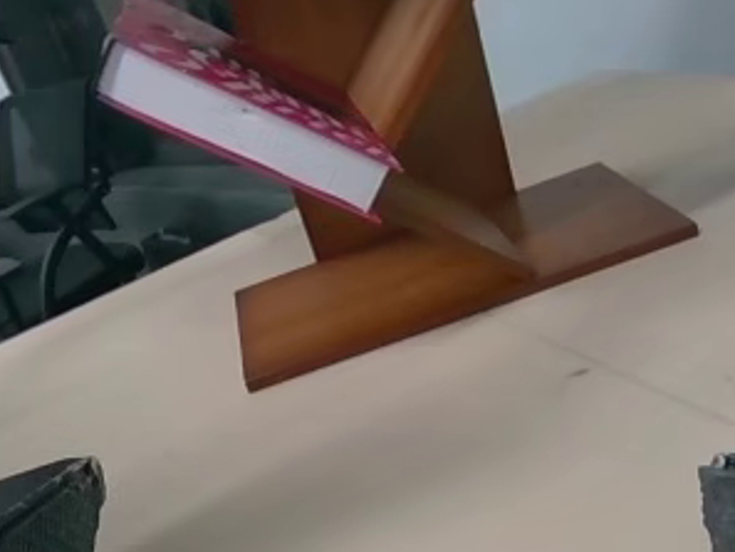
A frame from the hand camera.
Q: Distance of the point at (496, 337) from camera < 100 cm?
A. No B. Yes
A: B.
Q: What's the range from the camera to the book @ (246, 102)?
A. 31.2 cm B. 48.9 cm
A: B.
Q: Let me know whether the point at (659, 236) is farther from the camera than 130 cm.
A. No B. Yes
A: A.
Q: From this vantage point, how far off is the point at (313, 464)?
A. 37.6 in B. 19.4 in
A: B.
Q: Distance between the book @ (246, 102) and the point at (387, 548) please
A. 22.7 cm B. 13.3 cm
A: A.
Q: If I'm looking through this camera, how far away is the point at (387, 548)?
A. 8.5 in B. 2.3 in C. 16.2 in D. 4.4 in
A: C.
